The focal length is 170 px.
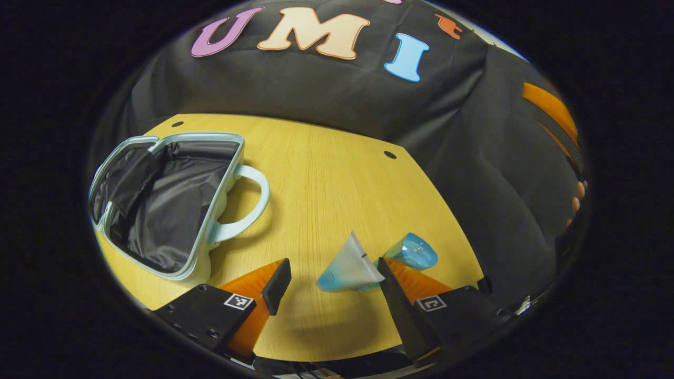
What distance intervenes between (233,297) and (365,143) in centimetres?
62.1

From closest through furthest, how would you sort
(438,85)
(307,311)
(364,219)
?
(307,311)
(364,219)
(438,85)

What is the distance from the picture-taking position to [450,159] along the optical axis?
2.206 feet

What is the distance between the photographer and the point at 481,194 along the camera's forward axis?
22.10 inches

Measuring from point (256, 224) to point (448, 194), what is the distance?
86.1cm

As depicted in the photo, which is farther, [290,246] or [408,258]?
[290,246]

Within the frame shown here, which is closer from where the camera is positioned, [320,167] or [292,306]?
[292,306]

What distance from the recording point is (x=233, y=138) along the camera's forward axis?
269 mm

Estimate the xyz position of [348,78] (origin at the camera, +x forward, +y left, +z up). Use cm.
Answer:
(45.9, -4.0, 45.3)

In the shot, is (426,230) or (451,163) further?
(451,163)

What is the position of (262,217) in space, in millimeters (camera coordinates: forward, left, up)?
(249, 119, -43)

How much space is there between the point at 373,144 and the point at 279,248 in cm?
54.6

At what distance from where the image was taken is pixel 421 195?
44.1 centimetres

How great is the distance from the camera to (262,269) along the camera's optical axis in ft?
0.365

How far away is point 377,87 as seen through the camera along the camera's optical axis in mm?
495

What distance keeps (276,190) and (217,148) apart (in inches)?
6.45

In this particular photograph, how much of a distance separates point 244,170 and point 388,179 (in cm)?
35.8

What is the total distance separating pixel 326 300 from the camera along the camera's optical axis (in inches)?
6.99

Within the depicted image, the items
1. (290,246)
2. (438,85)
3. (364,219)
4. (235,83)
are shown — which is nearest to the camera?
(290,246)

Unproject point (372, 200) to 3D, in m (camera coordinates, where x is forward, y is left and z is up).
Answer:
(0.360, -0.076, -0.017)

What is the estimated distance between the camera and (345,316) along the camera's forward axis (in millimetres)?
164

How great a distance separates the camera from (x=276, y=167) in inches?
13.94

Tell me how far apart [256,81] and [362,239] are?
0.630 metres
